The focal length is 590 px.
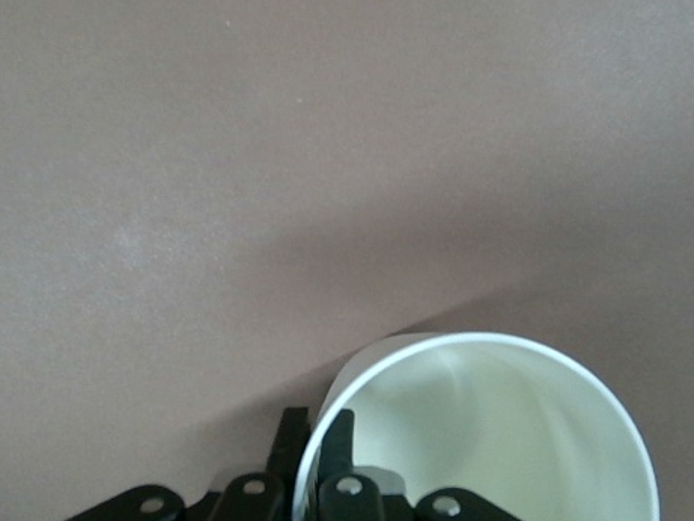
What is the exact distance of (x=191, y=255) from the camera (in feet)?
0.662

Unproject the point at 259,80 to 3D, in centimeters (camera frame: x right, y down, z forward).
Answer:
(-3.0, -6.3, 20.2)

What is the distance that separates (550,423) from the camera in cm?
16.7

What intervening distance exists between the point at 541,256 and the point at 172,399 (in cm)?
13.8

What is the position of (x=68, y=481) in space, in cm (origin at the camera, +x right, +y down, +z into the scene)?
(-9.5, 7.5, 20.1)

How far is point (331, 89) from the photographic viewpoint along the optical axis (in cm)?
20.3

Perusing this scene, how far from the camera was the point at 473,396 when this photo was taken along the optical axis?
19.9 centimetres

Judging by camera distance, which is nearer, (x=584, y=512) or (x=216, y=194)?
(x=584, y=512)

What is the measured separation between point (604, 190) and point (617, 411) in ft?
0.316

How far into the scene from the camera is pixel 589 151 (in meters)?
0.206

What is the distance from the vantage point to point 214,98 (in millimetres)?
201

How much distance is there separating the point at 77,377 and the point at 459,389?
13.1 centimetres

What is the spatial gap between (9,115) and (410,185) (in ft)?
0.460

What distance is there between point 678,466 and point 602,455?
0.087 meters

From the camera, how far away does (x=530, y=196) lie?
205 millimetres

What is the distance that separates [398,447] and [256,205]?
0.319 feet

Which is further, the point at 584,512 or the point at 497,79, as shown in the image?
the point at 497,79

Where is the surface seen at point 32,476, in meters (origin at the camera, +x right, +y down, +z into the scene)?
(-0.107, 0.074, 0.201)

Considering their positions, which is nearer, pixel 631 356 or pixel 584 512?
pixel 584 512

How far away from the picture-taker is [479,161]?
20.5 cm

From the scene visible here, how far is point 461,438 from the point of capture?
0.658 ft
